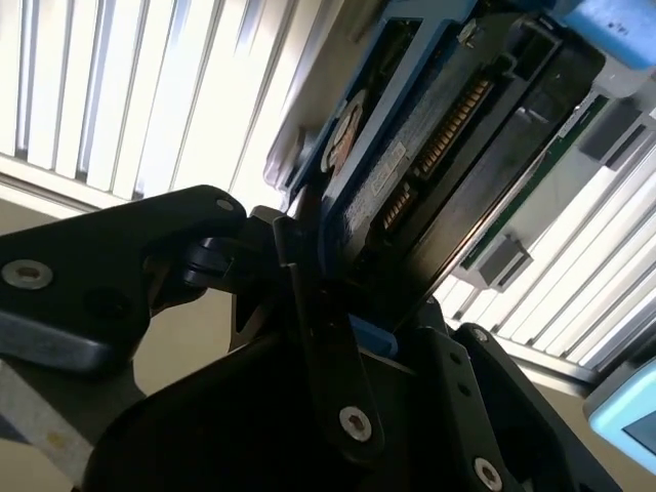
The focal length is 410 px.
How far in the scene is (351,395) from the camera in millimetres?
71

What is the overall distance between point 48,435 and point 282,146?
23.3 cm

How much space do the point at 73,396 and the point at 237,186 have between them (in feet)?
0.792

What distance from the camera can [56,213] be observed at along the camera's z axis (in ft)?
0.996

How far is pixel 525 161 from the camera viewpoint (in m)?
0.089

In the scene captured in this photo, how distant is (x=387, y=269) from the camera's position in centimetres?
10.9

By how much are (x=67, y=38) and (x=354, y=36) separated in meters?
0.174

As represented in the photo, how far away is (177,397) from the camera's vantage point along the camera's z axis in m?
0.065

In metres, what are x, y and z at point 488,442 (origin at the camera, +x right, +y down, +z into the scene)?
(0.031, 0.037, 0.076)

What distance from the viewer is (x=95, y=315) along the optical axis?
66 millimetres

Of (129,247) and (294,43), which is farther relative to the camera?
(294,43)

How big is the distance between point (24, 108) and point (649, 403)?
0.536 m

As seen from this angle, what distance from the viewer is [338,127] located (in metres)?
0.171

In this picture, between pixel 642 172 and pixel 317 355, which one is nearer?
pixel 317 355

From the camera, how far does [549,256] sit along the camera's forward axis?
1.048 feet

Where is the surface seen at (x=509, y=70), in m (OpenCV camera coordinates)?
(0.040, -0.038, 0.088)

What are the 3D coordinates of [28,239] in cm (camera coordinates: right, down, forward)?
(-5.3, -0.1, 7.2)

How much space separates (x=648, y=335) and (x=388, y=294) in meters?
0.379

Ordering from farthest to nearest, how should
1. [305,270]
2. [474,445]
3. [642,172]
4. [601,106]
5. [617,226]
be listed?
[617,226] > [642,172] > [601,106] > [305,270] > [474,445]

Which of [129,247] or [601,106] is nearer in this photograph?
[129,247]

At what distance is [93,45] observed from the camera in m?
0.246

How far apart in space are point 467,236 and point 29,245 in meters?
0.091

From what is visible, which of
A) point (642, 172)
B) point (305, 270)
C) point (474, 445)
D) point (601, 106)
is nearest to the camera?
point (474, 445)
